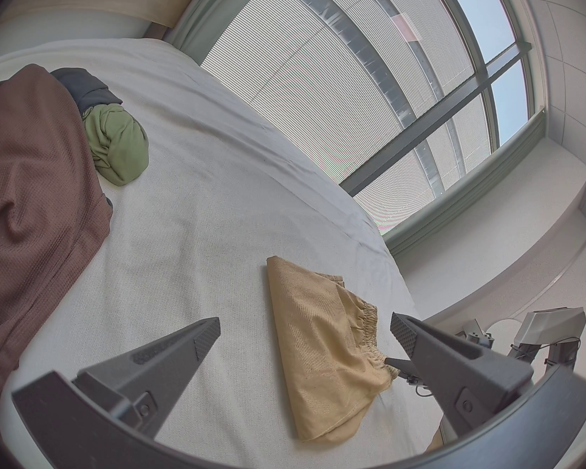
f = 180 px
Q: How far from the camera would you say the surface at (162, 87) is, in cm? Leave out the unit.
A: 33.0
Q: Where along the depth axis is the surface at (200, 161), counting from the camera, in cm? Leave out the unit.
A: 31.4
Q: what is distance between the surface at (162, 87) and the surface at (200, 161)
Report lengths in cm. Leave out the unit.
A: 29.4
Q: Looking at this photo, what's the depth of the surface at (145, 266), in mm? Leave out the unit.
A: 162
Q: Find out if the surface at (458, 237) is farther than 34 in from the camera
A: yes
